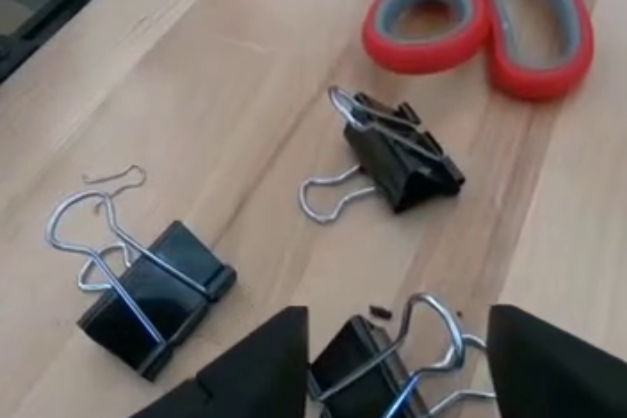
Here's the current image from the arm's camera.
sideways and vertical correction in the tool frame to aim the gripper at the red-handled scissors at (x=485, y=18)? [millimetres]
32 mm to the right, 54 mm up
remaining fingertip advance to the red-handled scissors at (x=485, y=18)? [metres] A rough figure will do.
Roughly 0.09 m
